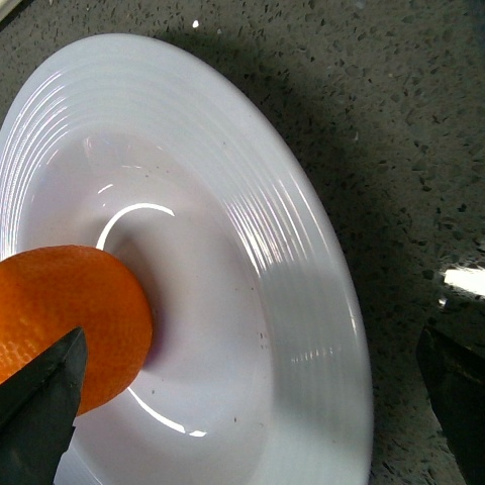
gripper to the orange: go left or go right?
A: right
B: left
B: left
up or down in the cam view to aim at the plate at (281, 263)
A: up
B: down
A: up
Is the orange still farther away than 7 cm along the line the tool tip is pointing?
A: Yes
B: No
B: No
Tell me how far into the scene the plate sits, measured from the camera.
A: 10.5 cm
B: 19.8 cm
A: 10.5 cm
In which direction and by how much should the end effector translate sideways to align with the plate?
right by 1.1 cm
